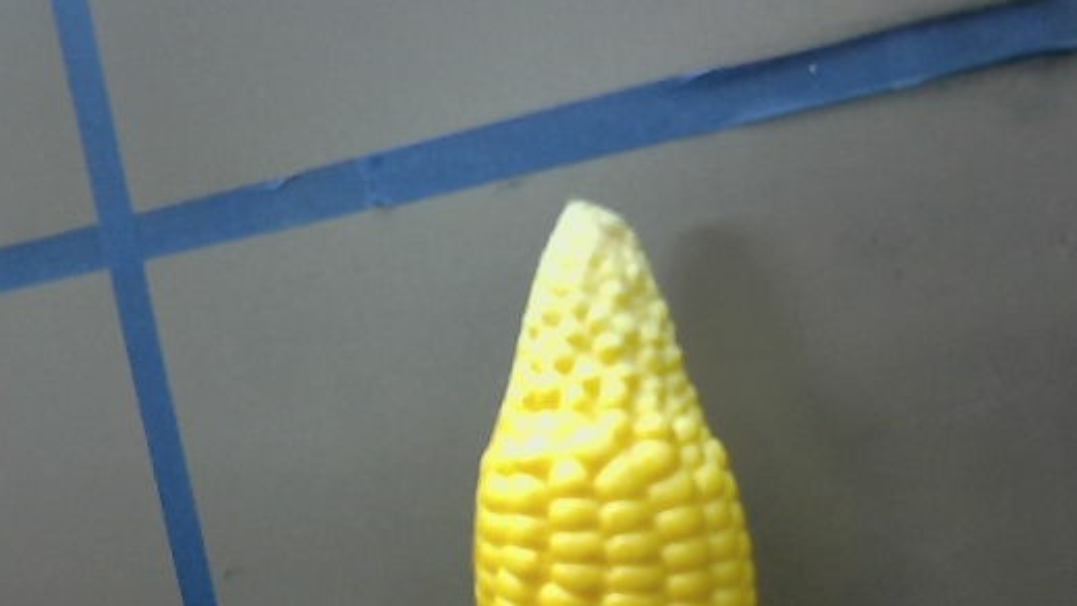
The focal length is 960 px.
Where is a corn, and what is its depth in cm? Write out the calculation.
Location: (613, 559)
Edge pixels: (476, 563), (750, 550)
Size in pixels = √((750 − 476)² + (563 − 550)²) = 274 px
Physical size ≈ 3.8 cm
Distance = focal length × physical size / size in pixels = 960 × 3.8 / 274 = 13.3 cm
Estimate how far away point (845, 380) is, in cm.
15.8
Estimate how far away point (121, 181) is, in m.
0.205
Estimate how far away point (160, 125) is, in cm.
19.9
